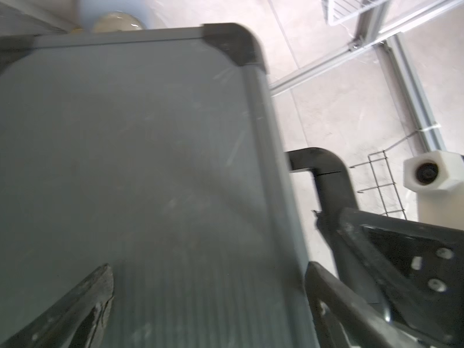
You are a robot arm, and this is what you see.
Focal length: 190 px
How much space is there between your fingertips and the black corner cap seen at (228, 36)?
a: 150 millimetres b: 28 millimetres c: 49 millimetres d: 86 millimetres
a
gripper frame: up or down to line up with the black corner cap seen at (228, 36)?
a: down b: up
b
